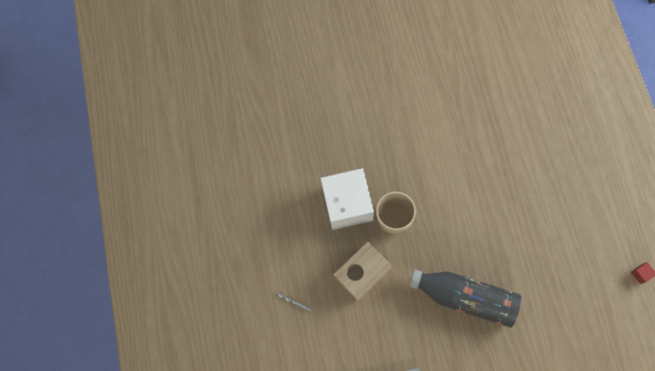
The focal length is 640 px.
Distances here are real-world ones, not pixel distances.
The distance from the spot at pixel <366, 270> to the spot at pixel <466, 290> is 16.6 centimetres.
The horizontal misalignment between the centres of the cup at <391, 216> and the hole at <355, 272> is 12.1 centimetres.
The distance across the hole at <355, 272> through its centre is 2.9 centimetres.
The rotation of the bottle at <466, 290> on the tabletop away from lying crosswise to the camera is 18 deg.
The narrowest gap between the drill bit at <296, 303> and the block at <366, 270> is 6.5 centimetres.
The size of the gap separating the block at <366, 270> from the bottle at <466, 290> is 3.8 centimetres.
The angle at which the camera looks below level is 74 deg.
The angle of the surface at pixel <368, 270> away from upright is 90 deg.
